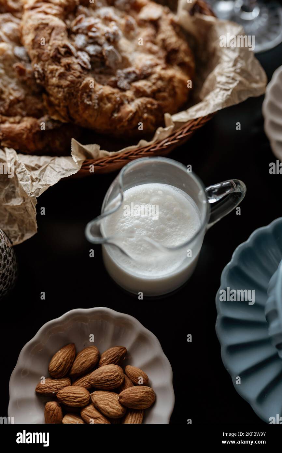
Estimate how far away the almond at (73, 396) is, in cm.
45.0
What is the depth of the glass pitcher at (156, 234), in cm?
44.0
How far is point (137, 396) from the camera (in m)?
0.448
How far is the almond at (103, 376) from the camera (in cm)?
45.5
